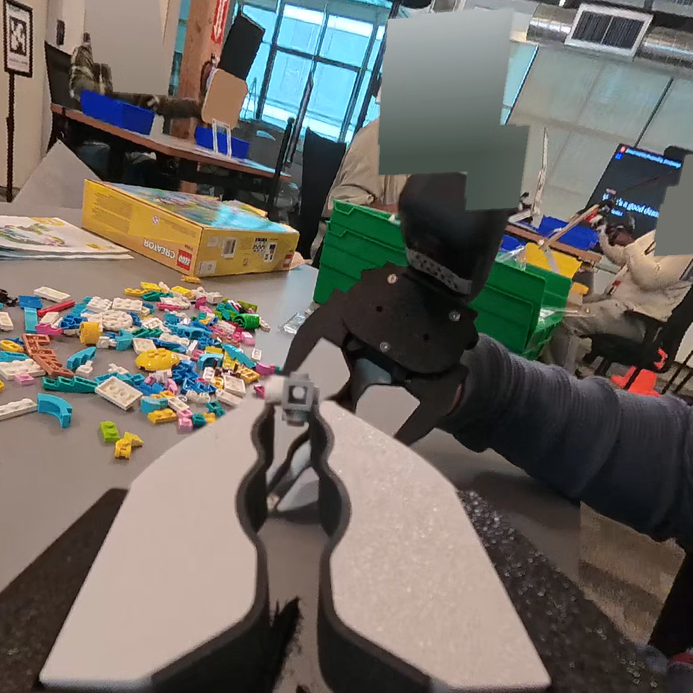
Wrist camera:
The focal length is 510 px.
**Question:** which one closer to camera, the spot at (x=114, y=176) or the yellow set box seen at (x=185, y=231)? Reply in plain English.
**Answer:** In the depth comparison of the spot at (x=114, y=176) and the yellow set box seen at (x=185, y=231), the closer one is the yellow set box seen at (x=185, y=231).

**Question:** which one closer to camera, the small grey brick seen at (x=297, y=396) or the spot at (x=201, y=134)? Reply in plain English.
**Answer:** In the depth comparison of the small grey brick seen at (x=297, y=396) and the spot at (x=201, y=134), the closer one is the small grey brick seen at (x=297, y=396).

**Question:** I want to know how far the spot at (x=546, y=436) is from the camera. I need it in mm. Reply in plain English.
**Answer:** Relative to the camera, the spot at (x=546, y=436) sits at a depth of 370 millimeters.

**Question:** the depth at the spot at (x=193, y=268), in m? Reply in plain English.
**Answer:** The spot at (x=193, y=268) is at a depth of 0.627 meters.

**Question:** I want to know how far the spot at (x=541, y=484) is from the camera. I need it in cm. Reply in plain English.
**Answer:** The spot at (x=541, y=484) lies at roughly 41.1 centimeters from the camera.

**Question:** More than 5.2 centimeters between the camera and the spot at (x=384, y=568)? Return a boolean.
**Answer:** True

